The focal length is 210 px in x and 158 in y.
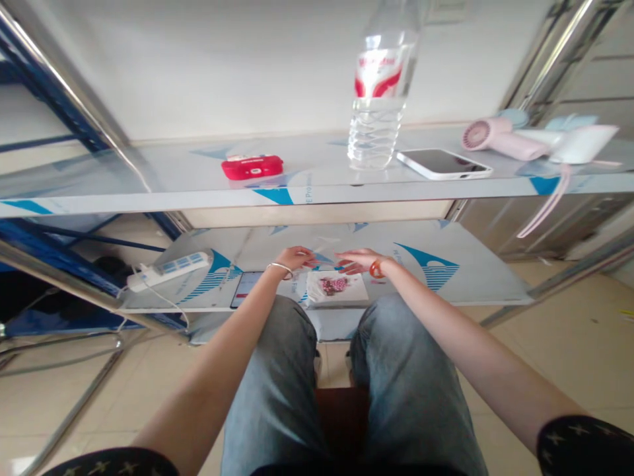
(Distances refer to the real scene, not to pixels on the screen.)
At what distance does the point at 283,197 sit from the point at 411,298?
28.6cm

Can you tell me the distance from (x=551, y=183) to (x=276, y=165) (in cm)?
35.7

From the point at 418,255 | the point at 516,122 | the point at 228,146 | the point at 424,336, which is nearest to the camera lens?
the point at 424,336

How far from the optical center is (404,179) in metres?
0.331

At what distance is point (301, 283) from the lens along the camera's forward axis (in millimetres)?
651

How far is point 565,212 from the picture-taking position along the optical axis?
113.5 cm

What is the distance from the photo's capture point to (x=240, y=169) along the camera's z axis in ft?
0.975

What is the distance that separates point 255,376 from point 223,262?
1.751ft

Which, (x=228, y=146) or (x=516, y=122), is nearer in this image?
(x=516, y=122)

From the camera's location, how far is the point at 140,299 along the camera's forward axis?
24.33 inches

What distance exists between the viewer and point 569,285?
489 mm

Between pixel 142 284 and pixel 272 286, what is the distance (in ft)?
1.761

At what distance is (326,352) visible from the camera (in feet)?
2.945

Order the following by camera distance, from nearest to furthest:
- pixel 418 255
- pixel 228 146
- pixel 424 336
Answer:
pixel 424 336
pixel 228 146
pixel 418 255

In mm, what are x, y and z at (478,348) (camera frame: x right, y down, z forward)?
(183, 166, 239)

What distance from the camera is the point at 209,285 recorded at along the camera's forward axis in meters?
0.658

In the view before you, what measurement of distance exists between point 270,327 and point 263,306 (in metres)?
0.047

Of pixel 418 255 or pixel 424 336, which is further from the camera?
pixel 418 255

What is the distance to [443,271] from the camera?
0.654 meters

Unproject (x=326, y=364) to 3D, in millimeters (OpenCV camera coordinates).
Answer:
(37, 685, 853)

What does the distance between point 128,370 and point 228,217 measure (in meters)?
0.970

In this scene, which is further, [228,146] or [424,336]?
[228,146]

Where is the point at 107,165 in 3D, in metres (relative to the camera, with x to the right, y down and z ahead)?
(-0.644, -0.297, 0.644)
